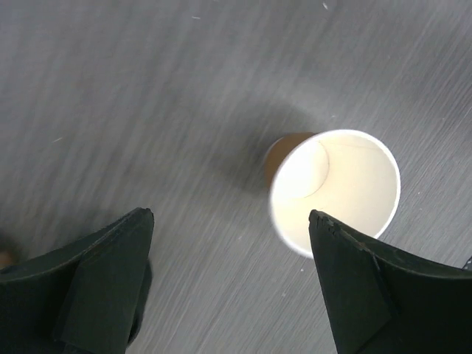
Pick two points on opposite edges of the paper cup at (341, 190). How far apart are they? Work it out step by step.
Actual size ≈ 8.6 cm
Edges: (270, 199), (400, 183)
Apparent size = sqrt((400 - 270)^2 + (199 - 183)^2) = 131 px
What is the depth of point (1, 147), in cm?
24.0
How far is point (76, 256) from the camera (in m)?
0.084
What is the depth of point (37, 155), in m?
0.245
